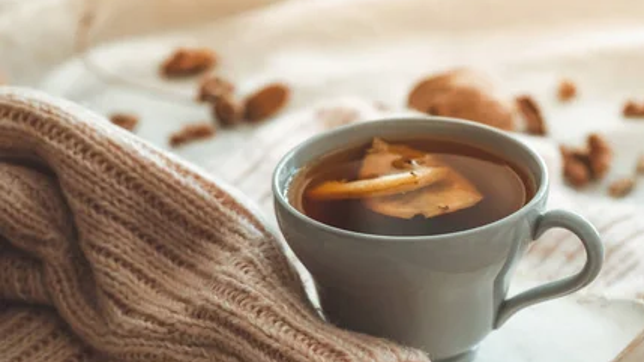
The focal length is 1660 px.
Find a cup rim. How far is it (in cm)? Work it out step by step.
Location: (416, 119)
Edge pixels: (272, 182), (548, 179)
Size in pixels = √((548 - 272)² + (182 - 179)²) = 276 px
Actual size ≈ 9.0 cm
Depth = focal length × actual size / size in pixels = 1660 × 9.0 / 276 = 54.1 cm
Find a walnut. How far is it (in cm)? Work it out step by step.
Location: (463, 98)
Edge pixels: (413, 87), (512, 108)
Size in pixels = √((512 - 413)² + (108 - 87)²) = 101 px
Actual size ≈ 4.9 cm
Depth = focal length × actual size / size in pixels = 1660 × 4.9 / 101 = 80.5 cm
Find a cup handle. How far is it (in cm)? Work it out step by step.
Location: (566, 281)
Edge pixels: (497, 328), (590, 224)
Size in pixels = √((590 - 497)² + (328 - 224)²) = 140 px
Actual size ≈ 4.6 cm
Depth = focal length × actual size / size in pixels = 1660 × 4.6 / 140 = 54.5 cm
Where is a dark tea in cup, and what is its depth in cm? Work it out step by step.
Location: (409, 190)
Edge pixels: (288, 193), (532, 187)
Size in pixels = √((532 - 288)² + (193 - 187)²) = 244 px
Actual size ≈ 8.0 cm
Depth = focal length × actual size / size in pixels = 1660 × 8.0 / 244 = 54.4 cm
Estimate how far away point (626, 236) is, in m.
0.696
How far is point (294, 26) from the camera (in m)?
0.958
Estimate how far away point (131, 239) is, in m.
0.575
